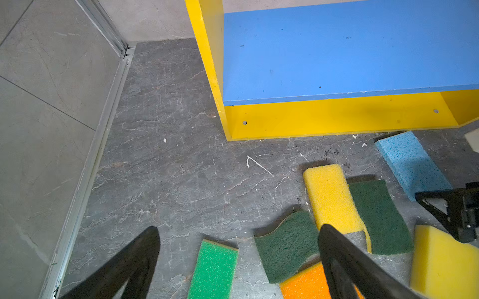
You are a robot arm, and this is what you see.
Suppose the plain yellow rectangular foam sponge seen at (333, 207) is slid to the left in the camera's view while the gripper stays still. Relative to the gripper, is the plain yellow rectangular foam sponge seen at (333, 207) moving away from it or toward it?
toward it
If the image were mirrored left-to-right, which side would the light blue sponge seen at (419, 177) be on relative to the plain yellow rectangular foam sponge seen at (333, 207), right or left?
left
